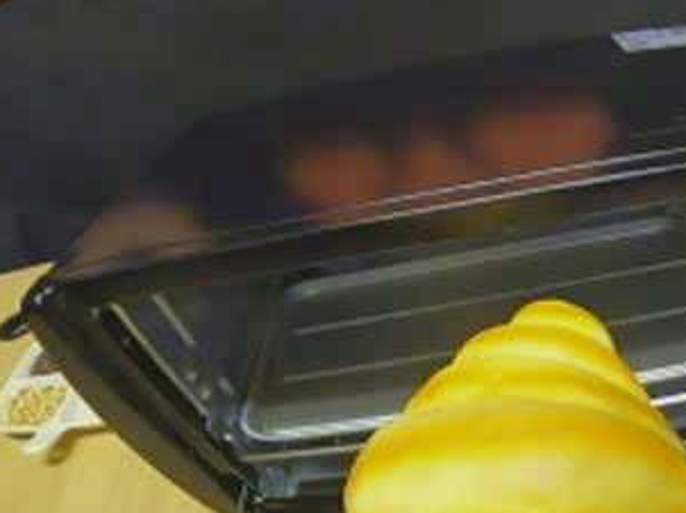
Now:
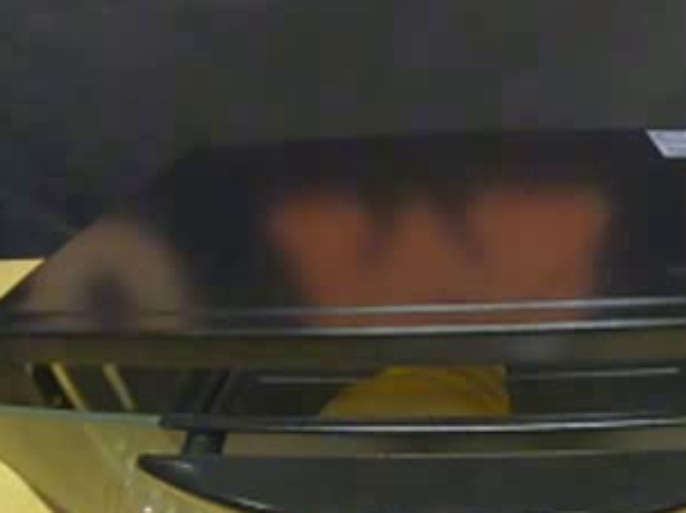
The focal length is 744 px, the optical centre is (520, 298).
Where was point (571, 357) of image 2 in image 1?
[557, 220]
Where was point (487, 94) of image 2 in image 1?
[462, 34]
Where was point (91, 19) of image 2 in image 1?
[70, 27]
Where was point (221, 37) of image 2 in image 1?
[196, 24]
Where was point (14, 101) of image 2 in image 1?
[9, 121]
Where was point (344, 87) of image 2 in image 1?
[324, 50]
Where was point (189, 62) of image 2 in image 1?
[170, 52]
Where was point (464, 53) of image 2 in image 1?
out of view
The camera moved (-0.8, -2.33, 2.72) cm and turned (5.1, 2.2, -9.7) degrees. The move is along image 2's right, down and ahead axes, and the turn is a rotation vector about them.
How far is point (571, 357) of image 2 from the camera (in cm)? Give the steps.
In image 1: (557, 220)
Lens distortion: too large to triangulate
Estimated depth ≈ 19.2 cm
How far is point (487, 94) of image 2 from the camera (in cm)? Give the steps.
In image 1: (462, 34)
Lens distortion: too large to triangulate
Estimated depth ≈ 83.5 cm
